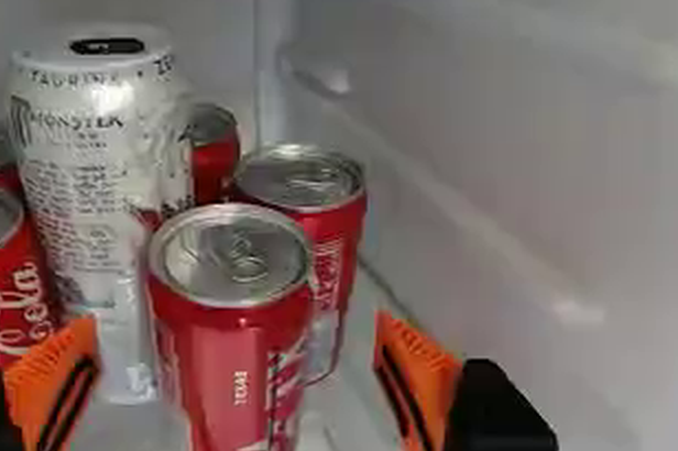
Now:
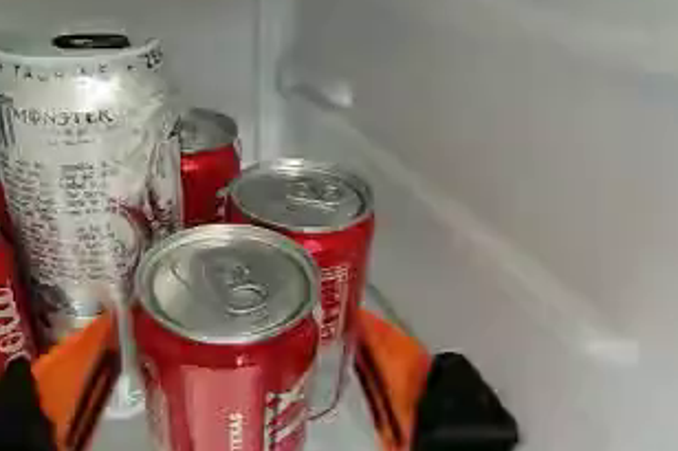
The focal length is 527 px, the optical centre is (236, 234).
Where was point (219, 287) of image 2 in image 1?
[224, 258]
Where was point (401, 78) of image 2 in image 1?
[394, 67]
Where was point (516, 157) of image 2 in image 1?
[497, 141]
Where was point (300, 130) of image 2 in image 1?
[299, 115]
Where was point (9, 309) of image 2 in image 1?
[34, 282]
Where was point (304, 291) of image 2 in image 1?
[301, 262]
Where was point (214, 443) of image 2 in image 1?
[220, 398]
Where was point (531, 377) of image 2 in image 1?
[511, 344]
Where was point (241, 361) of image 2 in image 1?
[244, 323]
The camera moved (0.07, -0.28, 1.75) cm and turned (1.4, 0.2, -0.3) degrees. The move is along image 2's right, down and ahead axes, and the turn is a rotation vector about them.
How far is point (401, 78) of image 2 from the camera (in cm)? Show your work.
Same point in image 1: (394, 67)
Lens distortion: small
Without the rotation = (394, 67) rotated by (-1.4, -0.2, 0.3) degrees = (392, 82)
Parallax in x = 392 - 401 = -9 px, too small to triangulate
Depth by eye ≈ 24.9 cm
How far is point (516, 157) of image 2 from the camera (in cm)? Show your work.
Same point in image 1: (497, 141)
Lens distortion: small
Without the rotation = (497, 141) rotated by (-1.4, -0.2, 0.3) degrees = (494, 156)
Parallax in x = 494 - 516 = -22 px
Pixels from centre = 494 - 236 = 258 px
Depth = (focal length · move right - pixels from centre · move ahead) / parallax = (527 · 0.07 - 258 · 1.75) / (-22) = (36.89 - 451.5) / (-22) = -414.61 / (-22) = 18.8 cm
